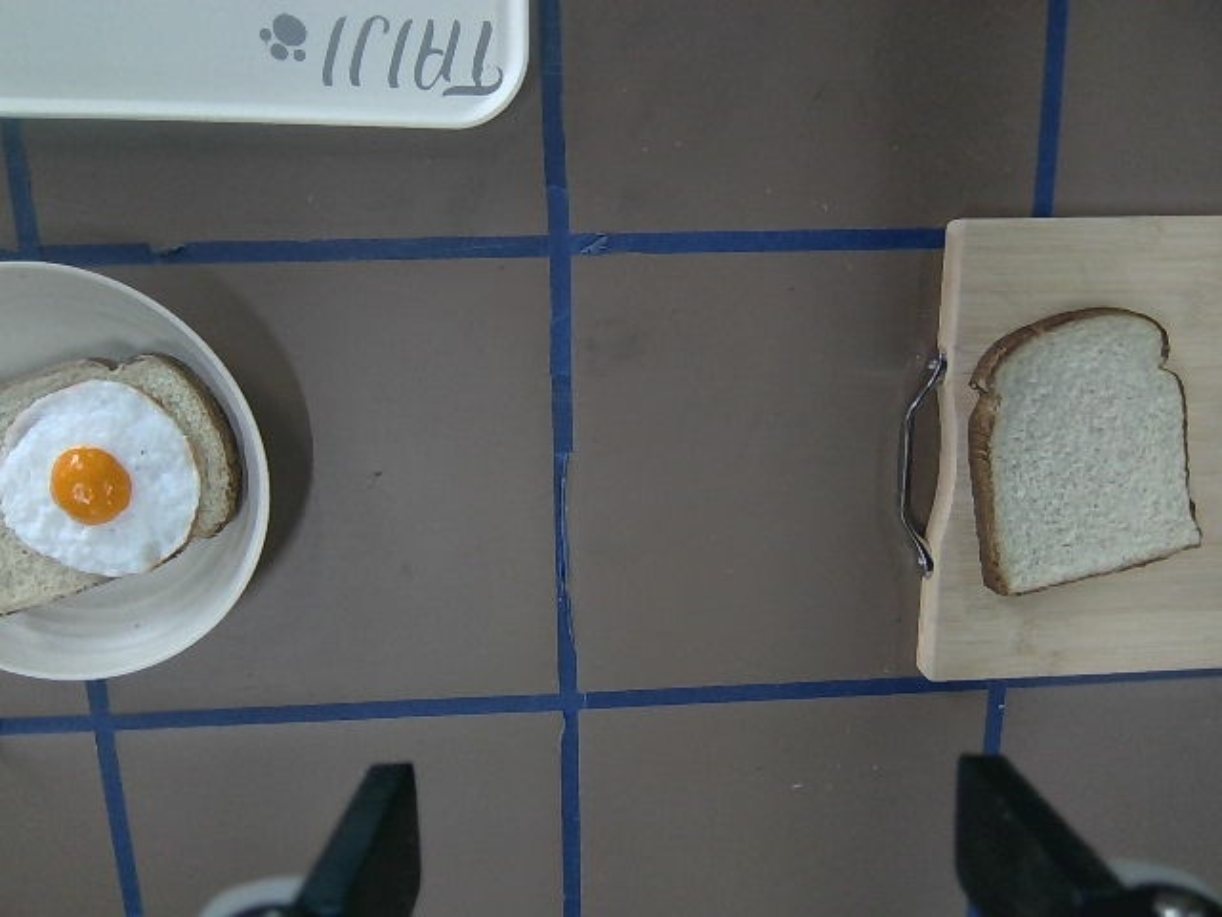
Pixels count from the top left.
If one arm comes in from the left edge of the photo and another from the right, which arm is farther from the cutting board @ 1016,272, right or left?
left
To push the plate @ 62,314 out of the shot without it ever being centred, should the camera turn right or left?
right
